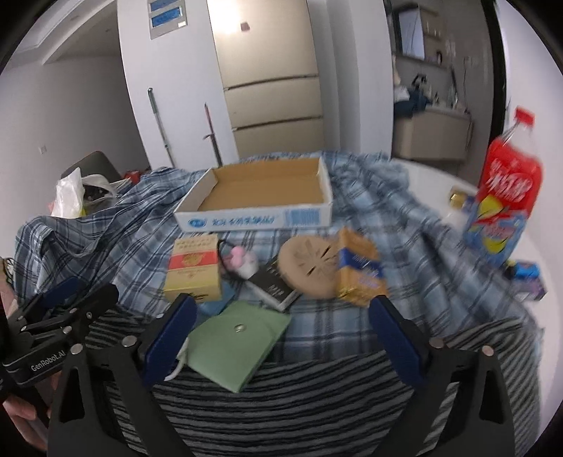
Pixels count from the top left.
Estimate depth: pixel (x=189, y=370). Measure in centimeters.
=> 14.7 centimetres
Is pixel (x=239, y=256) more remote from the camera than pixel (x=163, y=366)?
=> Yep
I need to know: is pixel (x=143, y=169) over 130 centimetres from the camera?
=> Yep
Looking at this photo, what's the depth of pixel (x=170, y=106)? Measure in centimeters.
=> 136.3 centimetres
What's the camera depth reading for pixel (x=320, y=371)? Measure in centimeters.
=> 12.9 centimetres
